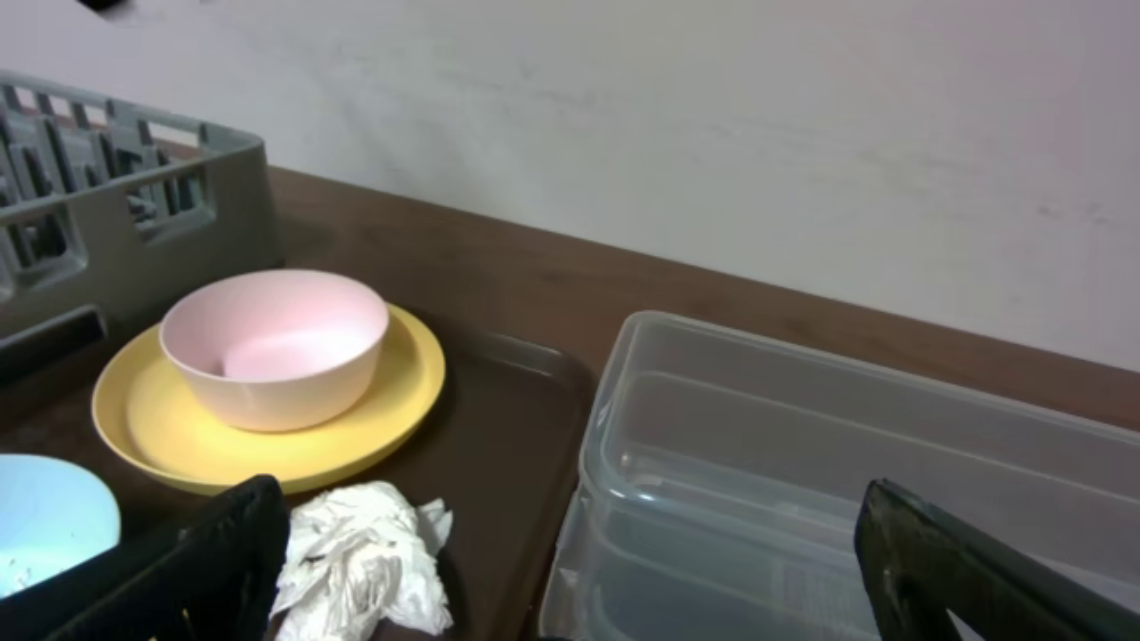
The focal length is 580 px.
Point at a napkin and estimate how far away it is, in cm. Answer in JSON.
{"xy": [358, 579], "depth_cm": 22.6}
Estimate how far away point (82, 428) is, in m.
0.30
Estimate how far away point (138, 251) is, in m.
0.36
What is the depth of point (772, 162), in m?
0.54
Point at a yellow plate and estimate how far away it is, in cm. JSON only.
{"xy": [161, 430], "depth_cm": 30.3}
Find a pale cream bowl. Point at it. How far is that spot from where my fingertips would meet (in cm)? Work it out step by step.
Where the fingertips would meet: pixel (563, 530), depth ≈ 9.5 cm
Pale cream bowl: pixel (271, 337), depth ≈ 36.5 cm
Ahead = object depth − fingertip depth = 36.5 − 9.5 = 27.0 cm
Right of the fingertips ≈ -18.5 cm
Down from the fingertips ≈ -2.3 cm
Straight-line distance = √(ahead² + right² + down²) = √(27.0² + (-18.5)² + (-2.3)²) = 32.8 cm
